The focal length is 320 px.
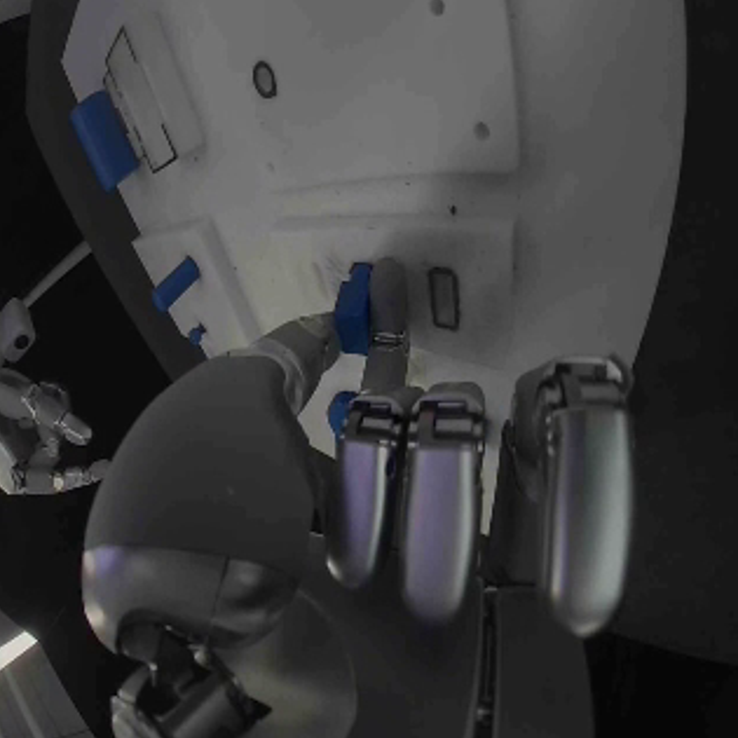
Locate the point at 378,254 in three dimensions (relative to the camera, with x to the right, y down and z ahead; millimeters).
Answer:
(4, -38, 130)

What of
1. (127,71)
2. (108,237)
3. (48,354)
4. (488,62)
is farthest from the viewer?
(48,354)

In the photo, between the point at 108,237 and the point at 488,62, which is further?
the point at 108,237

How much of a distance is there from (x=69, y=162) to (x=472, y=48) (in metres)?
0.531

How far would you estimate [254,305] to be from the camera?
0.225 m

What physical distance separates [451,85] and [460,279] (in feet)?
0.183

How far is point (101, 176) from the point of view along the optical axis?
0.167 meters

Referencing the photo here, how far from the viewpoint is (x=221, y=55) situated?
0.109 m

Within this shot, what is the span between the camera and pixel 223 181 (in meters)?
0.161

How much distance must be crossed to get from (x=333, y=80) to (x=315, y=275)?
0.080 metres

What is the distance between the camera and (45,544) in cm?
79.3

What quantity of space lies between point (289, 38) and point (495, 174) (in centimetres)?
8.1

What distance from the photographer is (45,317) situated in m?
0.813

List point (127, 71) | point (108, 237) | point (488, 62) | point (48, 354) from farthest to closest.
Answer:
point (48, 354)
point (108, 237)
point (127, 71)
point (488, 62)

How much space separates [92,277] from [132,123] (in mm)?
1284

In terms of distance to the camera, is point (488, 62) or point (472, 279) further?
point (472, 279)

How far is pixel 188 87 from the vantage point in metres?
0.128

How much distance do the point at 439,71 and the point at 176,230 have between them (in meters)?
0.209

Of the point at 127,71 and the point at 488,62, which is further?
the point at 127,71

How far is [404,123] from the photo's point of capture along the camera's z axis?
9.2 cm

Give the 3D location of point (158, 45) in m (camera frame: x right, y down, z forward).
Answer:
(-0.105, -0.138, 0.108)

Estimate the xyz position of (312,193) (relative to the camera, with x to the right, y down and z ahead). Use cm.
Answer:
(-2.5, -6.6, 13.8)

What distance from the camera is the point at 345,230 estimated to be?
131 mm
